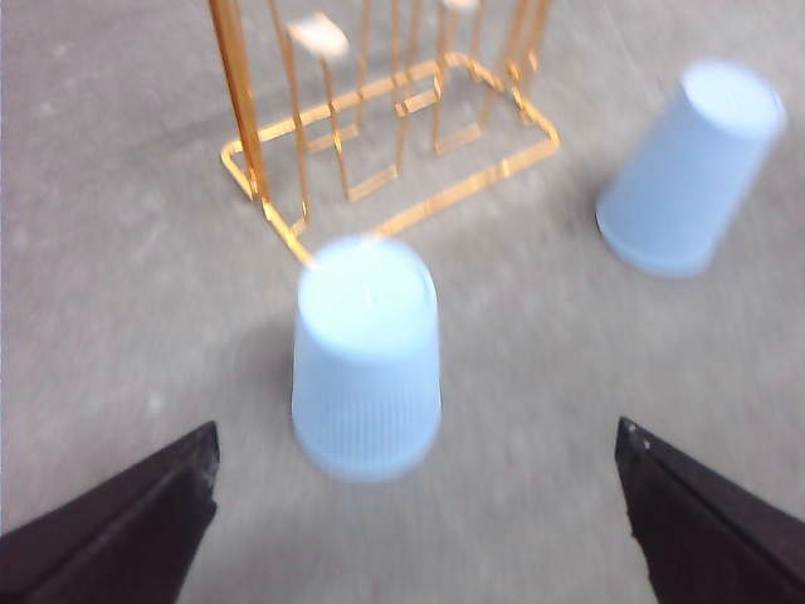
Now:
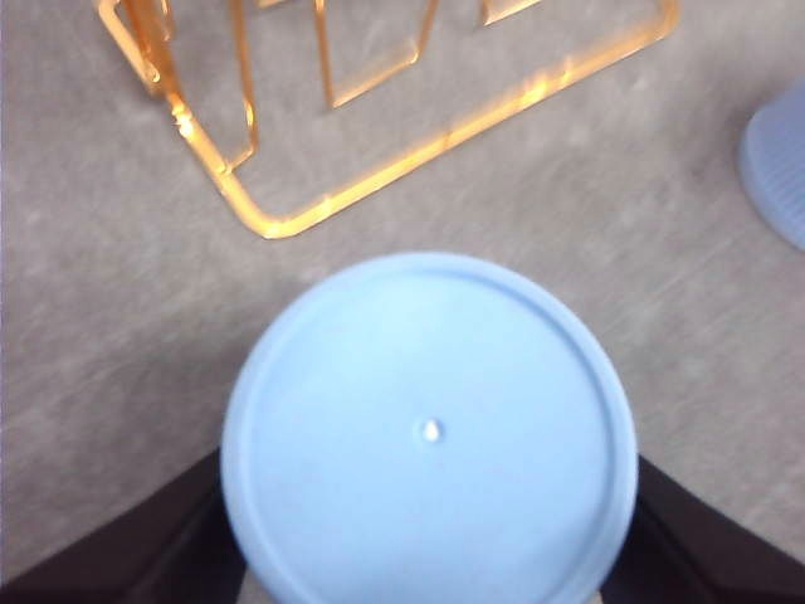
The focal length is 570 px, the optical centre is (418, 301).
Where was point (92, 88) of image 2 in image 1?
[219, 197]
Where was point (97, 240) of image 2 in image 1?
[222, 270]
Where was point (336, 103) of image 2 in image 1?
[351, 200]
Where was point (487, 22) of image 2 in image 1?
[438, 153]
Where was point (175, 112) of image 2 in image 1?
[264, 207]
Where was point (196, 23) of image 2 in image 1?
[275, 162]
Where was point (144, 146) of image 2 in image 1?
[247, 224]
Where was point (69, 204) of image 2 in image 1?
[208, 253]
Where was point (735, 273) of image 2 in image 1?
[589, 280]
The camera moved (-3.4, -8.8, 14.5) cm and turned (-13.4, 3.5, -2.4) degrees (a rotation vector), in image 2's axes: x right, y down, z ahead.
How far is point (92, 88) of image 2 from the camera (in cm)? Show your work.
Same point in image 1: (219, 197)
Lens distortion: small
Corrected for the turn = (219, 197) rotated by (13.4, -3.5, 2.4) degrees = (170, 35)
Parallax in x = 170 - 92 = 78 px
Pixels from centre = 170 - 418 = -248 px
Depth = (focal length * move right - pixels from centre * move ahead) / parallax = (570 * (-3.4) - (-248) * 14.5) / 78 = (-1938 - (-3596)) / 78 = 1658 / 78 = 21.3 cm
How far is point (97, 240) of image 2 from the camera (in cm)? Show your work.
Same point in image 1: (222, 270)
Lens distortion: small
Corrected for the turn = (222, 270) rotated by (13.4, -3.5, 2.4) degrees = (177, 120)
Parallax in y = 120 - 240 = -120 px
Pixels from centre = 120 - 301 = -181 px
Depth = (focal length * move down - pixels from centre * move ahead) / parallax = (570 * (-8.8) - (-181) * 14.5) / (-120) = (-5016 - (-2624.5)) / (-120) = -2391.5 / (-120) = 19.9 cm
